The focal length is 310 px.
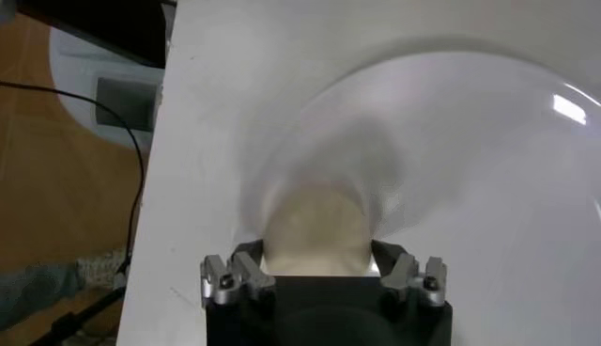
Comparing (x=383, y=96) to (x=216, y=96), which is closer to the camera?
(x=383, y=96)

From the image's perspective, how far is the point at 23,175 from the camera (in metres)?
1.032

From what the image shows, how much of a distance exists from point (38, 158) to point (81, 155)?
0.154 m

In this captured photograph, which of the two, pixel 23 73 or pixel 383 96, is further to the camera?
pixel 23 73

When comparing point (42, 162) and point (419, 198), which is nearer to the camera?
point (419, 198)

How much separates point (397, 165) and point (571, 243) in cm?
14.3

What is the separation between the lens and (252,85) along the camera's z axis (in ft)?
0.849

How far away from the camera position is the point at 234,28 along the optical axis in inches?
10.28

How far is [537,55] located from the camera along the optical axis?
0.786ft

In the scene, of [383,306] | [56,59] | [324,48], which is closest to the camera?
[383,306]

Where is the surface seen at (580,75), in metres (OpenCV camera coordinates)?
(0.214, -0.076, 0.236)

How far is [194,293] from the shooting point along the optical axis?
0.260m

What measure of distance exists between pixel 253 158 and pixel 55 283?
90.7 centimetres

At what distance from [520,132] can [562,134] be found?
27mm

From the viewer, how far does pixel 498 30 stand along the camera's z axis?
0.242 metres

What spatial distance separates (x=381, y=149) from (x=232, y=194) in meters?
0.128

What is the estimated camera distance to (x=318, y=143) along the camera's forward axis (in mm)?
235

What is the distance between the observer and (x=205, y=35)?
263 millimetres

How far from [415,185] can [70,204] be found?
116.5 cm

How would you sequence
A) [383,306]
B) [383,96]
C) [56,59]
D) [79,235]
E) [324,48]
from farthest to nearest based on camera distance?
[79,235] > [56,59] > [324,48] > [383,96] > [383,306]

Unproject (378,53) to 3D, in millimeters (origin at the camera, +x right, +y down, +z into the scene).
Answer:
(61, -99, 250)

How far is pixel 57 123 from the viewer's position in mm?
1022

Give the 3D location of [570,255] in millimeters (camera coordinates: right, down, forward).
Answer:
(203, 61, 232)
